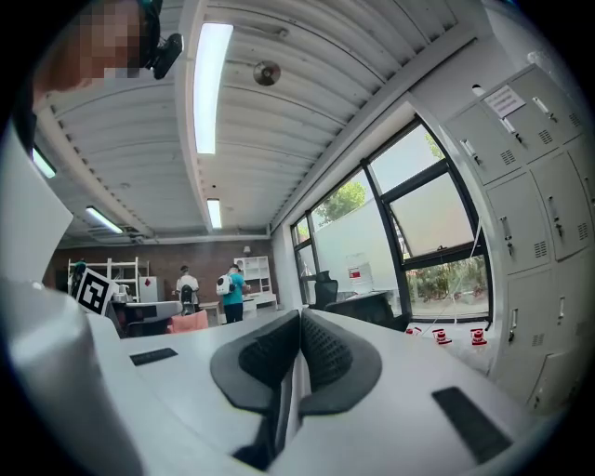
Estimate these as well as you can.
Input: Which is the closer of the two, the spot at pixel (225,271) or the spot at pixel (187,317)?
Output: The spot at pixel (187,317)
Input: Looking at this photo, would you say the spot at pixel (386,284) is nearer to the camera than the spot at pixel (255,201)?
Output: Yes
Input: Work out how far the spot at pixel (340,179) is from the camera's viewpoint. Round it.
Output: 241 centimeters
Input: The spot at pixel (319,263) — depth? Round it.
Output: 320 centimeters
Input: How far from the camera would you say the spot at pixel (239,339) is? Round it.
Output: 7 centimeters
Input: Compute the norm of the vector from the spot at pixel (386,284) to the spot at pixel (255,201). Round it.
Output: 314 centimeters
